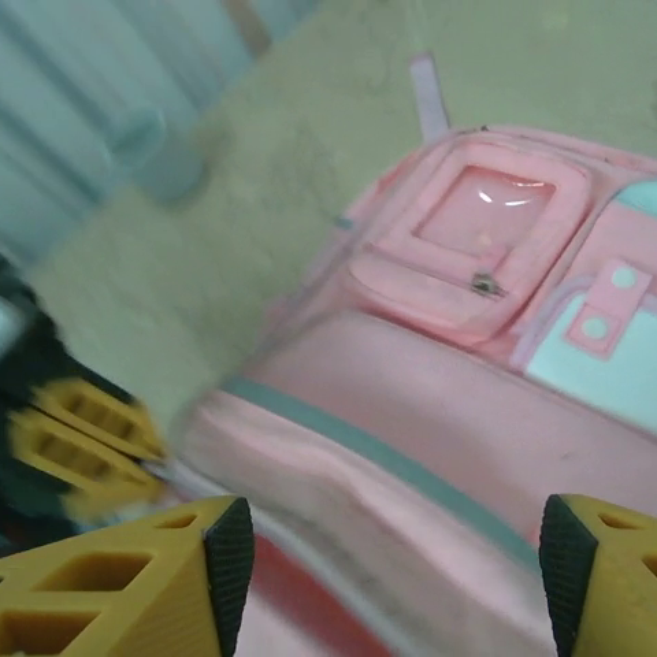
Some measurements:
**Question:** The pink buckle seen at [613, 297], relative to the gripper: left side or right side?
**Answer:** right

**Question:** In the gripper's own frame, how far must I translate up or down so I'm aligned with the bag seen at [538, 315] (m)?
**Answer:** 0.051 down

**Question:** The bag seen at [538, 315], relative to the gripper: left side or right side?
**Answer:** right

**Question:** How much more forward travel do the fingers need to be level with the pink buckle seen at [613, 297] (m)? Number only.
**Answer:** 0.186

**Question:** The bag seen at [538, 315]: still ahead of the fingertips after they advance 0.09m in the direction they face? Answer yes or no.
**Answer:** yes

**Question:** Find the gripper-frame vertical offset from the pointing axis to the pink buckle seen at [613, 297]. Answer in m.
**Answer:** 0.039 down

